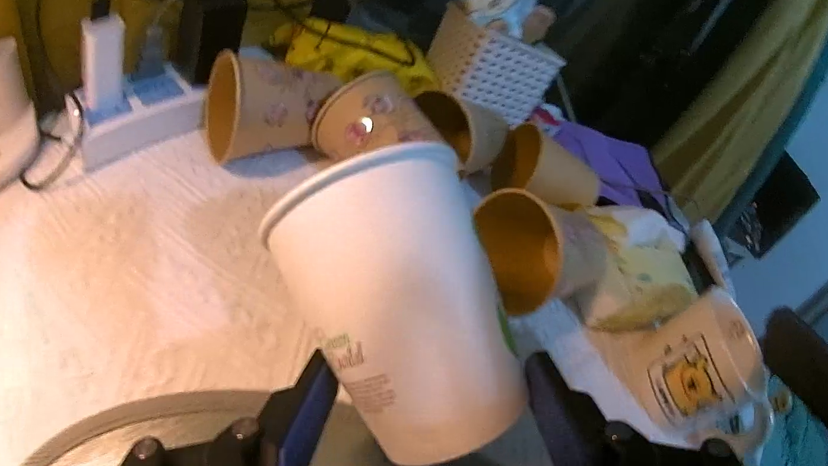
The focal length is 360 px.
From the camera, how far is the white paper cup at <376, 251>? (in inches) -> 3.5 in.
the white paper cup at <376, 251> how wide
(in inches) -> 2.1 in.
